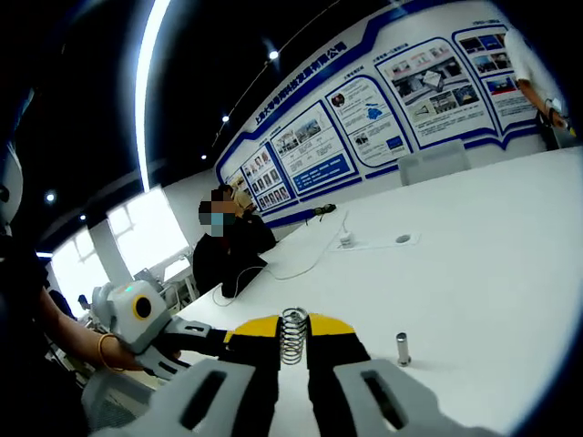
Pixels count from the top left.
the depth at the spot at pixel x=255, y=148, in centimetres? About 332.0 cm.
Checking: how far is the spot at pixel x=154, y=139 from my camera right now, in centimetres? About 263.8 cm.
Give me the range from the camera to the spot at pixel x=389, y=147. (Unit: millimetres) About 1838 mm.
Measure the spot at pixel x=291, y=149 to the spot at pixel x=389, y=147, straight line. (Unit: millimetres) About 1486 mm.
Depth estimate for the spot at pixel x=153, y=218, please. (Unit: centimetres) About 374.4 cm.
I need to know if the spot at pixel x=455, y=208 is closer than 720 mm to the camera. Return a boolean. True
